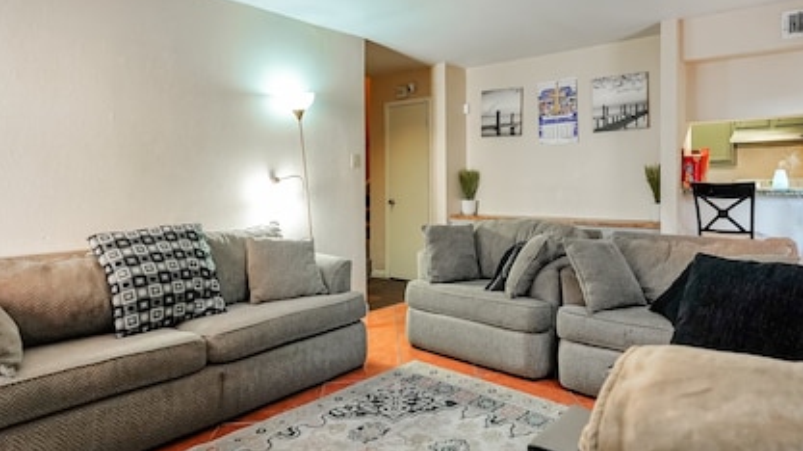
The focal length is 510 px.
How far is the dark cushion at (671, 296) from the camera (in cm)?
254.3
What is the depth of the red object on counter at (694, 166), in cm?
412.5
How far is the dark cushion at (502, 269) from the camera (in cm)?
326.4
